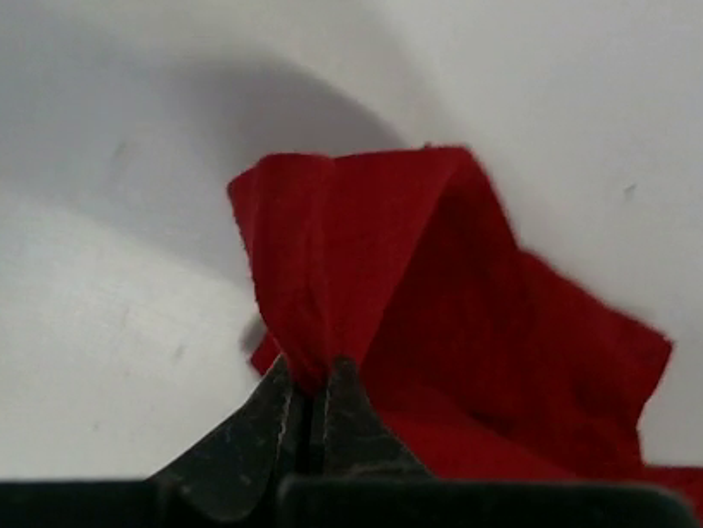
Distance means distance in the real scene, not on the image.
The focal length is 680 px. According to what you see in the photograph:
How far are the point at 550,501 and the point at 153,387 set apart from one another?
305 millimetres

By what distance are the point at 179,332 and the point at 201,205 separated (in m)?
0.06

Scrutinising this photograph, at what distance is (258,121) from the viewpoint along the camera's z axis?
0.951ft

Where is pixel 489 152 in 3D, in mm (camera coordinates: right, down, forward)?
(68, -55, 338)

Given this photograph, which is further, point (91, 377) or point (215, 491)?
point (91, 377)

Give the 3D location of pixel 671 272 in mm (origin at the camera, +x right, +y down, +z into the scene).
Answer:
(199, 6, 421)

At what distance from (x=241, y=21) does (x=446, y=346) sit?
7.35 inches

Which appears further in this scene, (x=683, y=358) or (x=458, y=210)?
(x=683, y=358)

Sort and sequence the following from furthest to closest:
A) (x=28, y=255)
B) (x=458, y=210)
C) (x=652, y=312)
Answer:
(x=652, y=312) > (x=458, y=210) > (x=28, y=255)

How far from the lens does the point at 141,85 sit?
10.51 inches

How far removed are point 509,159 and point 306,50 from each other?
12.0 cm

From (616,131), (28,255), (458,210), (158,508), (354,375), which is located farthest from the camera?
(616,131)

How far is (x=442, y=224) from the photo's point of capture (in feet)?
1.07

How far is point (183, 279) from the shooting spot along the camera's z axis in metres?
0.30

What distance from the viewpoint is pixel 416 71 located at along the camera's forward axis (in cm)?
30.8

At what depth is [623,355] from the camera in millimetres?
411

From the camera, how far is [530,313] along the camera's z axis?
1.223ft

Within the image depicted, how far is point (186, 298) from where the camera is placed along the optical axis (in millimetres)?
307

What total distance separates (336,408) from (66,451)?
25.3 cm

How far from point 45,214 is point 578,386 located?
1.014 ft

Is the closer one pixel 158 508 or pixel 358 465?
pixel 158 508

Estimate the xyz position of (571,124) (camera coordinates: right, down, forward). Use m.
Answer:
(0.113, -0.071, 0.351)

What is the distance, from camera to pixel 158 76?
0.27 m
